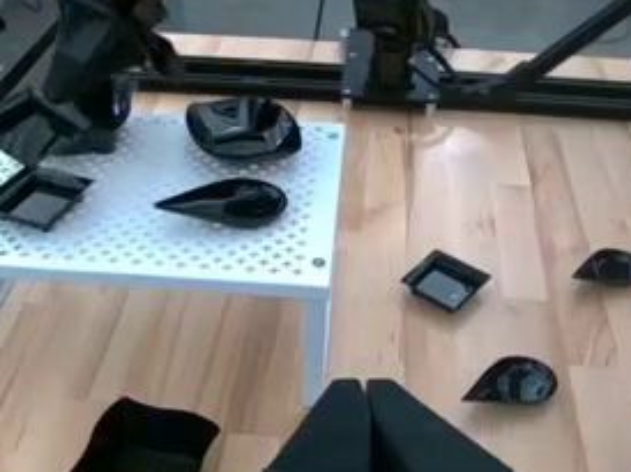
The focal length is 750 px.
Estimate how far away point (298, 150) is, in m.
0.601
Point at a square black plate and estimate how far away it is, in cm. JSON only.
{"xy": [42, 192], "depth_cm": 54.9}
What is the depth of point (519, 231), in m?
0.766
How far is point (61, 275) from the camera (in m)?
0.509
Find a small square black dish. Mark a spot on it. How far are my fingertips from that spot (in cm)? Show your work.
Where the fingertips would meet: pixel (370, 420), depth ≈ 11.0 cm
Small square black dish: pixel (445, 282), depth ≈ 69.4 cm
Forward = object depth - fingertip depth = 69.4 - 11.0 = 58.4 cm
Right of the fingertips ≈ 12.4 cm
Down from the fingertips ≈ -2.7 cm
Distance = sqrt(forward^2 + right^2 + down^2) = sqrt(58.4^2 + 12.4^2 + (-2.7)^2) = 59.8 cm
